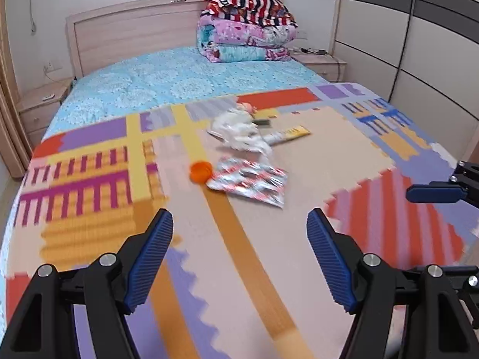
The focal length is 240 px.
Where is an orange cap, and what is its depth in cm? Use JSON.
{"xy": [201, 170], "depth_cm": 29.7}
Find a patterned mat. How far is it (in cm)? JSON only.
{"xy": [311, 159], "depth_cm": 33.5}
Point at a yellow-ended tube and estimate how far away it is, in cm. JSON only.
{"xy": [290, 134], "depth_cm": 37.0}
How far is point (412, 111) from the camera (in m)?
1.52
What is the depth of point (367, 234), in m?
0.24
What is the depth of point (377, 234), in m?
0.24
